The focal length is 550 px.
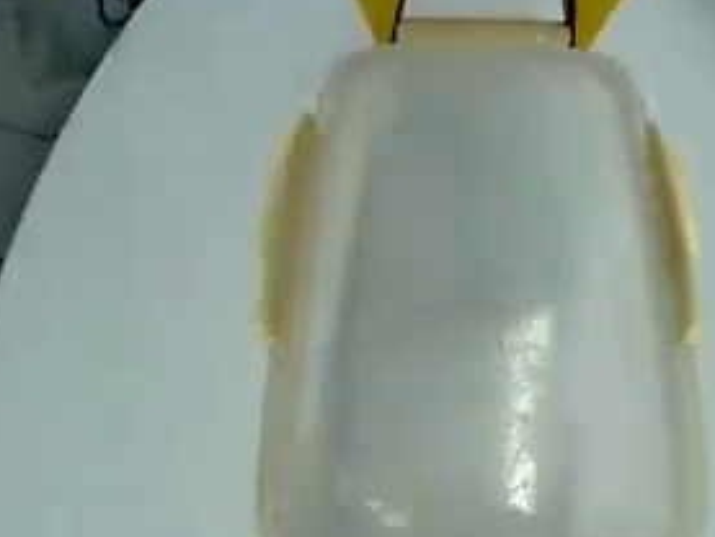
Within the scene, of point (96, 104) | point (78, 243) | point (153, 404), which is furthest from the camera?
point (96, 104)

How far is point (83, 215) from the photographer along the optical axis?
0.314 metres

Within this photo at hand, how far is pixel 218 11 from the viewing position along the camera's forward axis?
0.395 metres

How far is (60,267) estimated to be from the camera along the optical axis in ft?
0.980

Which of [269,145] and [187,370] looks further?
[269,145]

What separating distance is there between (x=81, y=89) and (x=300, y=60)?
181mm

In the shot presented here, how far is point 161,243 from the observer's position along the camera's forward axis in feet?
0.979

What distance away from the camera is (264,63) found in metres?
0.359

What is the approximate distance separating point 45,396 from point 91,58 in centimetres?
27.8

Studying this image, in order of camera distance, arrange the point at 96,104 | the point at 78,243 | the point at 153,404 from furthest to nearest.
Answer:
the point at 96,104 → the point at 78,243 → the point at 153,404

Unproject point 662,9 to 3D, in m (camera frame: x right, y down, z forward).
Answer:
(0.245, -0.238, 0.384)

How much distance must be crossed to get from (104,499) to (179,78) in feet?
0.895

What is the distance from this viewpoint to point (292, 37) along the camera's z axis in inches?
14.59

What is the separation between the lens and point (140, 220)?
1.007 ft

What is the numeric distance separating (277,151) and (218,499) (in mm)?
195

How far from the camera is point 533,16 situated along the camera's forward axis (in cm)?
37.3

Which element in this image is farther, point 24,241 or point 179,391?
point 24,241

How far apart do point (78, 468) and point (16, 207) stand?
8.03 inches

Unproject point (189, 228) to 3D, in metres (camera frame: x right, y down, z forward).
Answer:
(-0.096, -0.024, 0.301)

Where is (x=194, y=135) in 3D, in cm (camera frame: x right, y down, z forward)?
(-10.6, -8.6, 33.3)

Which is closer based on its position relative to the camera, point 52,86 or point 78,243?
point 78,243

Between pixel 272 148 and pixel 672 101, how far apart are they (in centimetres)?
27.2

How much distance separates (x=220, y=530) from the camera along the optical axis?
0.228 metres
